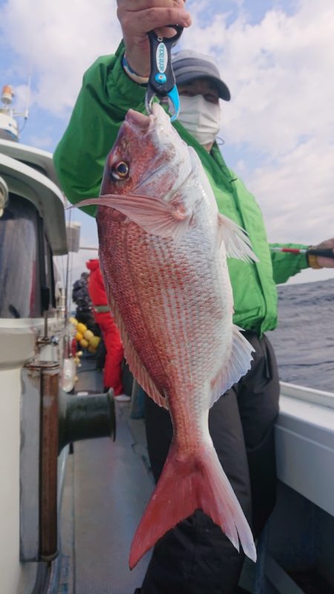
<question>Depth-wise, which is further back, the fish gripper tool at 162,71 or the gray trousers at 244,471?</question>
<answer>The gray trousers.</answer>
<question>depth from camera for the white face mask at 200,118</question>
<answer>127 cm.</answer>
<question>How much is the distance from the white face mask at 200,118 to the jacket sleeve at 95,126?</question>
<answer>34 cm.</answer>
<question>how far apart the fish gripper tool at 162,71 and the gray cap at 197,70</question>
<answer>45 cm.</answer>
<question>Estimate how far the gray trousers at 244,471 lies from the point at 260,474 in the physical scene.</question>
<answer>20 cm.</answer>
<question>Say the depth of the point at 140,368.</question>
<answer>87 cm.</answer>
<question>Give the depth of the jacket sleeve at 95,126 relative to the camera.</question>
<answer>100 cm.</answer>
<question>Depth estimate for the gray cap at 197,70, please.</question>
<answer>124 cm.</answer>
